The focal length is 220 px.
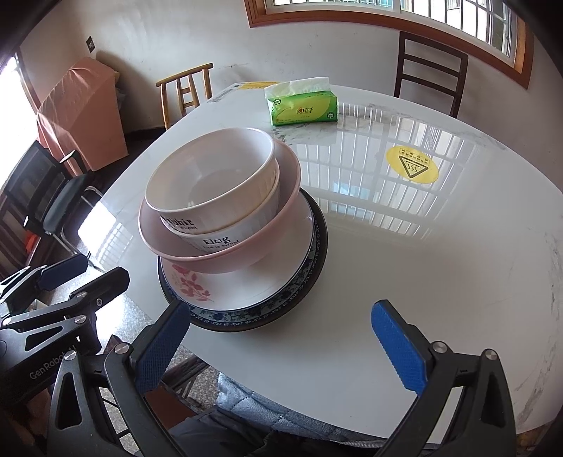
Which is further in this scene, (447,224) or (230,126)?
(230,126)

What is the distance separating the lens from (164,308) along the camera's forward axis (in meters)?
0.228

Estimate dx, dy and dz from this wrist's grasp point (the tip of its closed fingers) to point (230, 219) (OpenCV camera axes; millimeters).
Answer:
(-34, -49, 10)

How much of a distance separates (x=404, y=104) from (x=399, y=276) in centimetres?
50.0

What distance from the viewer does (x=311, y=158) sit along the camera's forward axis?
328 millimetres

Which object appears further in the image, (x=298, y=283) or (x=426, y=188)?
(x=426, y=188)

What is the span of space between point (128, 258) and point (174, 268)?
133 mm

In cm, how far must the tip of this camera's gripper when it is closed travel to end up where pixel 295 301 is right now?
6.0

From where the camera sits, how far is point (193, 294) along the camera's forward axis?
200 millimetres

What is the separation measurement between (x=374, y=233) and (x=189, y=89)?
139.9 centimetres

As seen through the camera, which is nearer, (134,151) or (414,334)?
(414,334)

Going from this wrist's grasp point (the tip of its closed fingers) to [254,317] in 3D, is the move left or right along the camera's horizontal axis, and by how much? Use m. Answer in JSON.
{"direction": "left", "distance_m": 0.024}

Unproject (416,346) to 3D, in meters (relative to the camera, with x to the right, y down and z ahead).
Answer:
(0.052, 0.041, 0.063)

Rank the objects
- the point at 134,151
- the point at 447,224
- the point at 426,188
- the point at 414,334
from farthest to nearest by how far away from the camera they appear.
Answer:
the point at 134,151 > the point at 426,188 > the point at 447,224 > the point at 414,334

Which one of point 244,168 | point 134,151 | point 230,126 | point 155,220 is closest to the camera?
point 155,220

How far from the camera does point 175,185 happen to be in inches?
7.36

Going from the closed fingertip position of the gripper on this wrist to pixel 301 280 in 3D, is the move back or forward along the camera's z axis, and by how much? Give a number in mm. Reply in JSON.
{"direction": "forward", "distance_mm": 62}

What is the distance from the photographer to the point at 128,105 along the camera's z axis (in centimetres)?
157.4

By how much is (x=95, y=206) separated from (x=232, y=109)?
1.394ft

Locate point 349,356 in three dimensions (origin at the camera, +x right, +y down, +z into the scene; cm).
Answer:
(6.5, 11.2, 17.7)

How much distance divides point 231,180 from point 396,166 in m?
0.262

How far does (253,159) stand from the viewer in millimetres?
191

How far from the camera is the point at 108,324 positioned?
0.867 metres

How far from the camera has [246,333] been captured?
0.204 metres

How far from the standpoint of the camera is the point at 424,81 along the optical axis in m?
0.624

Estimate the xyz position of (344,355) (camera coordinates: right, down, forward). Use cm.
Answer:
(6.1, 11.1, 17.9)

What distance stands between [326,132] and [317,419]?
1.422 ft
